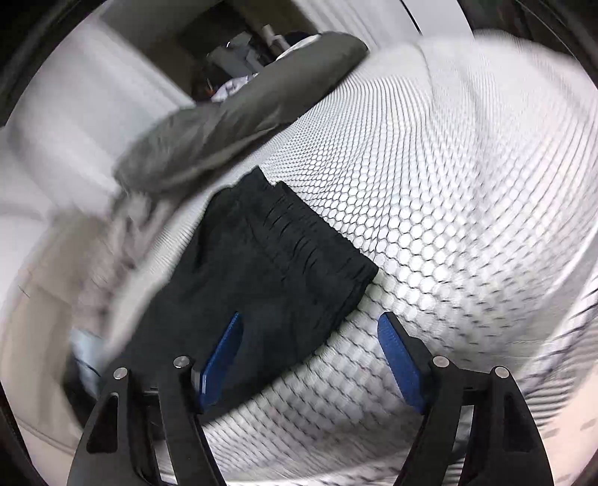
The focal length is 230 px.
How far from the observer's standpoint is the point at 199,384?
0.069 metres

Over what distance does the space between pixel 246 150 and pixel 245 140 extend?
0.037 meters

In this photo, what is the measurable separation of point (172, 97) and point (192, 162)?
1.428m

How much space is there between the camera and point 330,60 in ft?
1.370

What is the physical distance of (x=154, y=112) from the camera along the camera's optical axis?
127.4 centimetres

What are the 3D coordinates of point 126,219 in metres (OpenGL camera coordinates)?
(-0.724, 0.140, -0.700)

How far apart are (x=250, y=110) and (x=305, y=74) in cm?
16.0

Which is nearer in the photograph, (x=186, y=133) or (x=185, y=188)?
(x=186, y=133)

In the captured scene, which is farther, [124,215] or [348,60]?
[124,215]

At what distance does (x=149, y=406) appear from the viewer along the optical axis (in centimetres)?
5.7

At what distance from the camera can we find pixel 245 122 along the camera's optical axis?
1.505 ft

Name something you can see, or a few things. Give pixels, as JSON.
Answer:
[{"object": "waistband", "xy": [321, 239]}]

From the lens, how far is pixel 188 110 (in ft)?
2.019

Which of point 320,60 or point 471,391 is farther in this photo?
point 320,60

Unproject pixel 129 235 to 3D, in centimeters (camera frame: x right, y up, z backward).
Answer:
(-71.9, 7.8, -72.1)

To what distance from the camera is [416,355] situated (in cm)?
7.3

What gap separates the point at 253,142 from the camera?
503 mm
